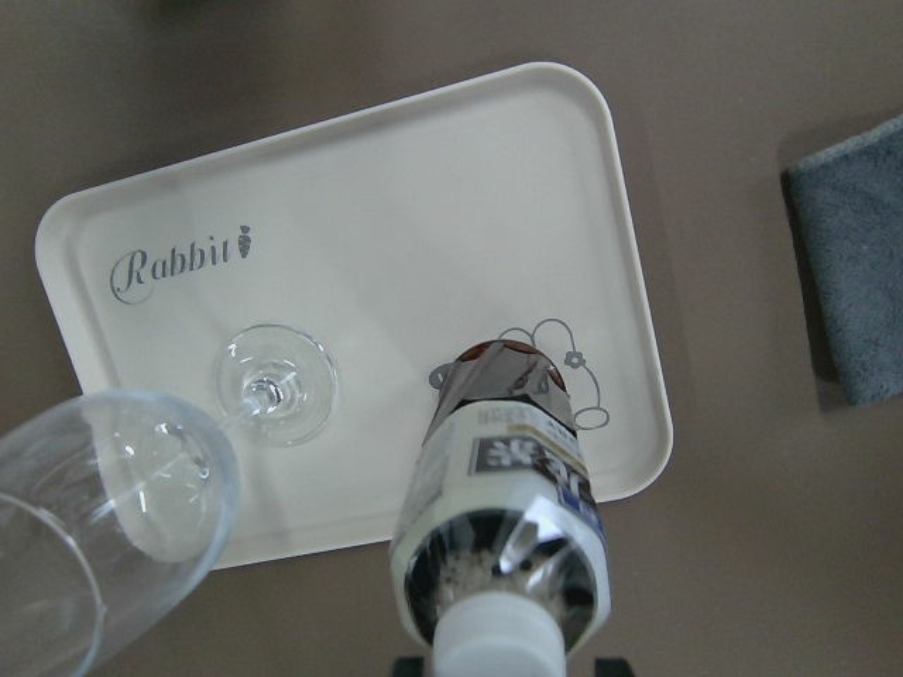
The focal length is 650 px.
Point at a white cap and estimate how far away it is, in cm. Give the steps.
Pixel: (494, 633)
Opposite edges: (435, 633), (560, 633)
Apparent span = 560 - 435 = 125 px
Actual span ≈ 3.0 cm
Depth = focal length * actual span / apparent span = 650 * 3.0 / 125 = 15.6 cm
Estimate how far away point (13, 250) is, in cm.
36.4
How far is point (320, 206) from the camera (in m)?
0.339
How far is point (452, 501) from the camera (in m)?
0.167
